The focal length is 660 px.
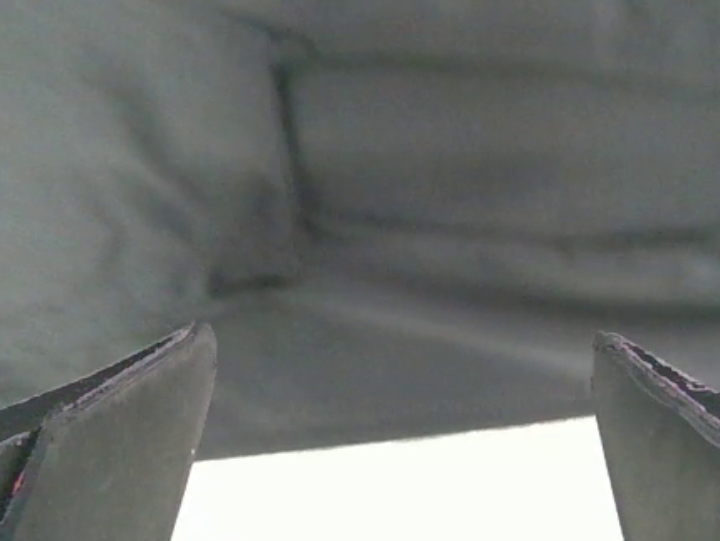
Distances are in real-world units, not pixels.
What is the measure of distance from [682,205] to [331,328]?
15.0cm

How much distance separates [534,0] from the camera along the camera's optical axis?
212mm

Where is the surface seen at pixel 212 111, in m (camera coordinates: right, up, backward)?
(-0.044, 0.048, -0.203)

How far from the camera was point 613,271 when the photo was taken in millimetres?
260

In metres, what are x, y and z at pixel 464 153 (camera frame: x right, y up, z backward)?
(0.036, 0.041, -0.226)

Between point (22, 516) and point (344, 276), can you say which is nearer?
point (22, 516)

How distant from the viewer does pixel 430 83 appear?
214 millimetres

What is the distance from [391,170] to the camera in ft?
0.731

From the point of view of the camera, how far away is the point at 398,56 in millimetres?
209

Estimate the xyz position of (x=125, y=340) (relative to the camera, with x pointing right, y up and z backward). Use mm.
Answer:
(-77, -23, -224)

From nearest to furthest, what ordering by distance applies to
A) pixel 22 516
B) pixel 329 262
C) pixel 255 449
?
pixel 22 516, pixel 329 262, pixel 255 449

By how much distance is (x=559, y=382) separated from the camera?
27.5cm

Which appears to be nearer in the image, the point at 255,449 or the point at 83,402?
the point at 83,402

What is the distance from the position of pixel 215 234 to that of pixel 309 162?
3.8 cm

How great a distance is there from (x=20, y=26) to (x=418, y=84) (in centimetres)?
11.4

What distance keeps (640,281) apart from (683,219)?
0.102ft

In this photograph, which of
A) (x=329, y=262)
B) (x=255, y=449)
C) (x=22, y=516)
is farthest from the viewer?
(x=255, y=449)

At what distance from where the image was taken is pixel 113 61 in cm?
19.2

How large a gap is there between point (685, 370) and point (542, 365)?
0.078 m

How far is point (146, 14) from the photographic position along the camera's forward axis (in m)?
0.190

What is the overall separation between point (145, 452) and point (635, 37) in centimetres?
20.7

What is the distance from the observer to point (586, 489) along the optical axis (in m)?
0.304
